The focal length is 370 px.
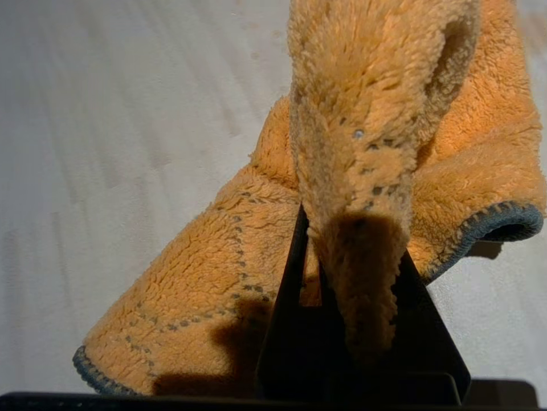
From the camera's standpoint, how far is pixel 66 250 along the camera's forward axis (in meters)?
0.149

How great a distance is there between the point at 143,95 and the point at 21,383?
11.8cm

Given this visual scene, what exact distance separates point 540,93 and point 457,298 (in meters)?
0.088

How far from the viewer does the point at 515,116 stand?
0.120 metres

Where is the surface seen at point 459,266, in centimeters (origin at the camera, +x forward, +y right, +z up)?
(12.3, 6.5, -2.1)

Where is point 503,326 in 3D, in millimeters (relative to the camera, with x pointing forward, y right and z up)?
(115, 76, -40)

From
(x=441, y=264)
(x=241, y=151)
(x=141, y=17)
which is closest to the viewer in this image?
(x=441, y=264)

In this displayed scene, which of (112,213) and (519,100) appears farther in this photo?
(112,213)

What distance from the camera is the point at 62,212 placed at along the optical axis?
154mm

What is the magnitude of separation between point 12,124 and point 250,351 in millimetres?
143

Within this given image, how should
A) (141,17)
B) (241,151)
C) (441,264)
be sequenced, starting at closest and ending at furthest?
(441,264), (241,151), (141,17)

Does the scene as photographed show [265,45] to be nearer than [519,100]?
No

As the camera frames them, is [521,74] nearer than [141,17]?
Yes

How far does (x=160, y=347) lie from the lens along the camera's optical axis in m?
0.124

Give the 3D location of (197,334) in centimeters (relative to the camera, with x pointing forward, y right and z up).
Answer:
(12.3, -2.5, -4.2)

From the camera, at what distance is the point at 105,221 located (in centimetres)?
15.0

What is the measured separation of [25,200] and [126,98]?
58 mm

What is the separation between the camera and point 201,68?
6.42 inches

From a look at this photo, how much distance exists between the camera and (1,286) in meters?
0.149

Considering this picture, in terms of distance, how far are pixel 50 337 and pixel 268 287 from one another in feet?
0.273

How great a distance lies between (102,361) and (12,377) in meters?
0.039

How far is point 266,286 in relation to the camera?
123 millimetres

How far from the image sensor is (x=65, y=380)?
0.135 meters
